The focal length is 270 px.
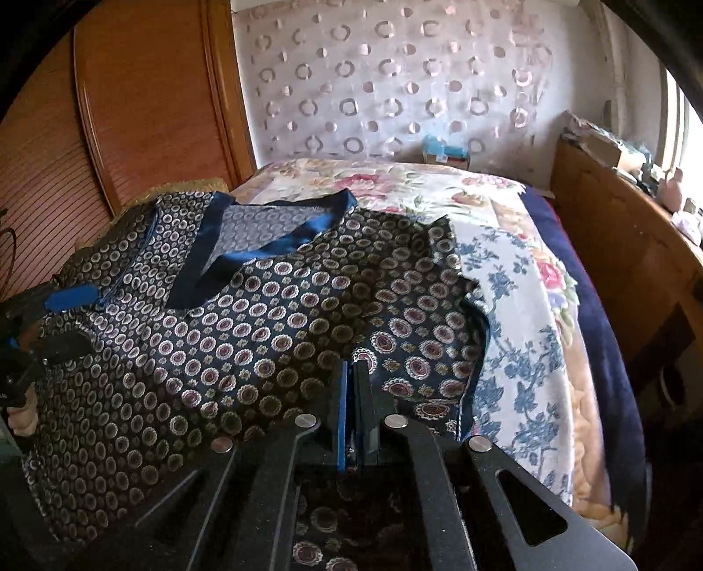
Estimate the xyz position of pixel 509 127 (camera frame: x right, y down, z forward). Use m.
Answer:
(1.063, -1.160, 1.327)

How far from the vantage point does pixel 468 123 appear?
142.6 cm

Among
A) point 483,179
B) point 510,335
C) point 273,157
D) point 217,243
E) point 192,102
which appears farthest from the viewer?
point 273,157

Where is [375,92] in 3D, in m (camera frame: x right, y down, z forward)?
(0.167, -1.405, 1.441)

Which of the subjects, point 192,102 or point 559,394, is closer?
point 559,394

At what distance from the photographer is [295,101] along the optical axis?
160.0 cm

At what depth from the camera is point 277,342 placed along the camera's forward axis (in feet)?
0.573

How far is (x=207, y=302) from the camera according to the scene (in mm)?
203

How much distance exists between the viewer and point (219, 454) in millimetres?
64

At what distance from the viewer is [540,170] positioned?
1441 millimetres

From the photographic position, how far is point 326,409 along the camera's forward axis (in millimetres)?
89

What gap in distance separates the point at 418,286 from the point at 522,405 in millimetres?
112

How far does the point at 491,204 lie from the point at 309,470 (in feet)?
3.428

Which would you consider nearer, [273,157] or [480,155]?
[480,155]

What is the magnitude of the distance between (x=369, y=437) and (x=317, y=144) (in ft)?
7.049

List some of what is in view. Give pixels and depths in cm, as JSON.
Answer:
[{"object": "bed", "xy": [519, 281], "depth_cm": 21.2}]

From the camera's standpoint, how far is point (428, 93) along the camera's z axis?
1365 mm

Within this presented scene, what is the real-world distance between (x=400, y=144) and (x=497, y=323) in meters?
1.878
